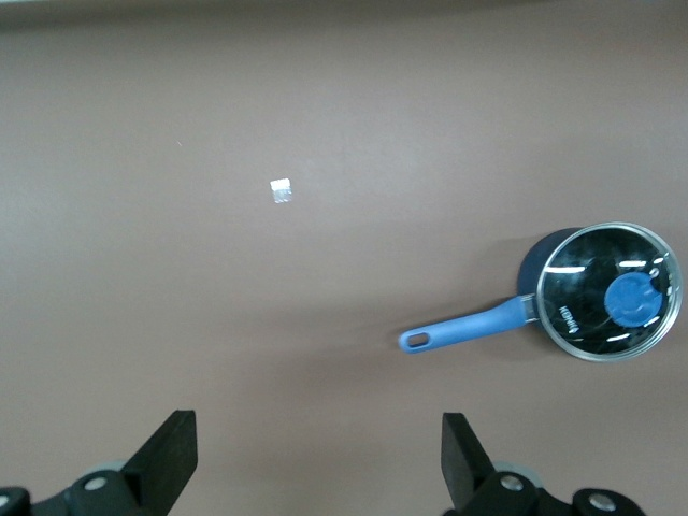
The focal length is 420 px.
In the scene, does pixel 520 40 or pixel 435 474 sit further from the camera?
pixel 435 474

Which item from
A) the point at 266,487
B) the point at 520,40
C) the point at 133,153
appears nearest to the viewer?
the point at 520,40

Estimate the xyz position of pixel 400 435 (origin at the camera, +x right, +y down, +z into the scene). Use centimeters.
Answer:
(7.8, 25.6, 61.3)

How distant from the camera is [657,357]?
587mm

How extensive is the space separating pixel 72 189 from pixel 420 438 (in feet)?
2.05

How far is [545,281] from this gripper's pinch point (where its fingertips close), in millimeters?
422

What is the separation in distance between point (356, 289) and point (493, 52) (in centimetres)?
37.3

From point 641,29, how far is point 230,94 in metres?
0.56

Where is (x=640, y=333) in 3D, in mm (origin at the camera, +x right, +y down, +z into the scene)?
(358, 87, 505)

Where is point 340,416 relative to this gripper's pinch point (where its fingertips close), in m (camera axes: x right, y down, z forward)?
(0.000, 0.165, 0.450)

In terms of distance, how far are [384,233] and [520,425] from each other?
343 millimetres

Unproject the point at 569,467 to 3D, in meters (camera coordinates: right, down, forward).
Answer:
(0.326, 0.301, 0.607)

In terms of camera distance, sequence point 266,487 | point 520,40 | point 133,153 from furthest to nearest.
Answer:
point 266,487
point 133,153
point 520,40

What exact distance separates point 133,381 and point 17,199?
31.5 cm

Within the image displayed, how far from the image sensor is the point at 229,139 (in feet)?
1.91

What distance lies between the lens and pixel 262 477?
62.9 cm

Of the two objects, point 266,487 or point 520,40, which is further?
point 266,487

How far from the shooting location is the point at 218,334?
61.0cm

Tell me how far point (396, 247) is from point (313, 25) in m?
0.32

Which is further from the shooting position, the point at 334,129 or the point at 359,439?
the point at 359,439

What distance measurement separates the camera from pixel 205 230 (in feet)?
1.96

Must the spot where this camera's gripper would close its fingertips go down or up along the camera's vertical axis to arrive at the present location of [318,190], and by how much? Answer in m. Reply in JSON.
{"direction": "up", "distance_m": 0.163}

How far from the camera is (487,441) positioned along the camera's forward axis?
608mm

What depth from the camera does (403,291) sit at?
59.3cm

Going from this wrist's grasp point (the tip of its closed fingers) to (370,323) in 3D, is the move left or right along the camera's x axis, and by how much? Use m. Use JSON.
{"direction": "right", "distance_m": 0.043}

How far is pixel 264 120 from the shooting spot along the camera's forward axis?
0.58 metres

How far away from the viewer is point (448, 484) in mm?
150
